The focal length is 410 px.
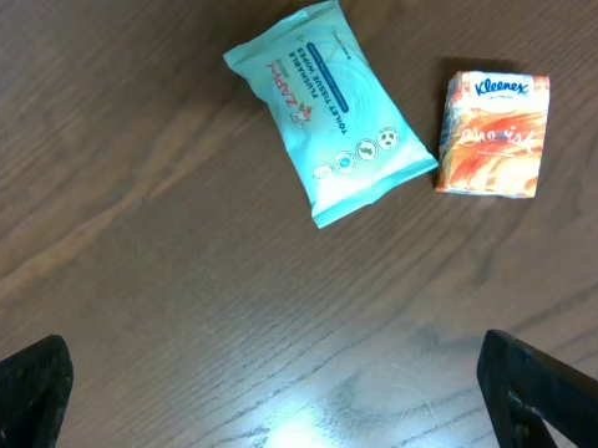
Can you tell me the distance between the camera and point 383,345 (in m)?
0.277

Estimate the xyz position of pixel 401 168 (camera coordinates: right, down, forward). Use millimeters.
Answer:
(64, -35, 258)

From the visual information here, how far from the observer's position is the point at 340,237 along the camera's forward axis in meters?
0.279

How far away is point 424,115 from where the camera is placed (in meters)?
0.279

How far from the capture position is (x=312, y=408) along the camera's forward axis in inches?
10.92

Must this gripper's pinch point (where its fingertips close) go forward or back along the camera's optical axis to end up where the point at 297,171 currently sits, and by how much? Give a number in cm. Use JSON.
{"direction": "forward", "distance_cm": 17.1}

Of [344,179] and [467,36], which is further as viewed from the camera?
[467,36]

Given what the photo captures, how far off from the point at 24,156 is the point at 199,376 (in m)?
0.208

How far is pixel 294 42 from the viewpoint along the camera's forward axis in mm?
252

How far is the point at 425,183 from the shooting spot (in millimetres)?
279

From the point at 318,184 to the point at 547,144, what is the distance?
155mm

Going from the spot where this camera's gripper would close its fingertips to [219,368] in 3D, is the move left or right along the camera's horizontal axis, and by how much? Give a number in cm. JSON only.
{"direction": "left", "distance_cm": 4.8}

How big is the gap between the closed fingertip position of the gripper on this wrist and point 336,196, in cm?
17.4

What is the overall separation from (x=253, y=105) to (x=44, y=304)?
0.210 m

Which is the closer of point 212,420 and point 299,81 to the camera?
point 299,81

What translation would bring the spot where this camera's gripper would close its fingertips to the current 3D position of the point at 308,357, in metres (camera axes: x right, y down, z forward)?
(0.014, 0.057, 0.183)

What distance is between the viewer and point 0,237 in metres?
0.283

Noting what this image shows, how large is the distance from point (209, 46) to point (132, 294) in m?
0.186

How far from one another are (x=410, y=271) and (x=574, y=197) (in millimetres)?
117

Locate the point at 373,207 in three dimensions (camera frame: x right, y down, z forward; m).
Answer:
(0.050, -0.011, 0.279)

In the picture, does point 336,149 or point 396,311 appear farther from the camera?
point 396,311

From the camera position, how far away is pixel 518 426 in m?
0.086

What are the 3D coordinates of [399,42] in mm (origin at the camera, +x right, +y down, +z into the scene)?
(68, -124, 281)

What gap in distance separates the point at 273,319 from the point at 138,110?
17.8 cm

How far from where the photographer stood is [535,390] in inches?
3.14
